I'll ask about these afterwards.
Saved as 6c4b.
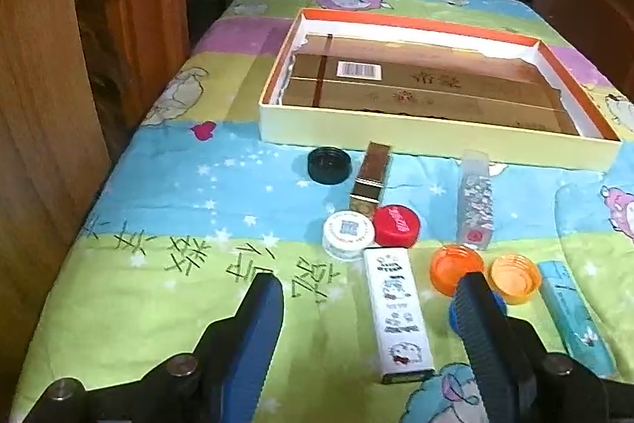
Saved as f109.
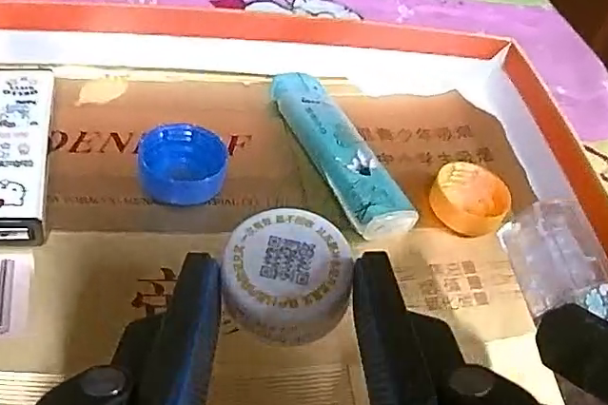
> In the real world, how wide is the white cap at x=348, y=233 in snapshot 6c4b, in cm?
~3.0 centimetres
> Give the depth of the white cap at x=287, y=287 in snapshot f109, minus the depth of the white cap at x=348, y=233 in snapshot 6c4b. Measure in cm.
-12.4 centimetres
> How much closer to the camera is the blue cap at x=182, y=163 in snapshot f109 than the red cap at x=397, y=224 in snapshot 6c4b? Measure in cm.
5.4 centimetres
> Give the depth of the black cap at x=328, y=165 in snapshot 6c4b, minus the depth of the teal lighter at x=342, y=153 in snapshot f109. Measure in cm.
7.7 centimetres
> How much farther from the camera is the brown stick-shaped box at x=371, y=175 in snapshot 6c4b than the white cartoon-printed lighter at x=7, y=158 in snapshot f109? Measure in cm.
10.3 centimetres
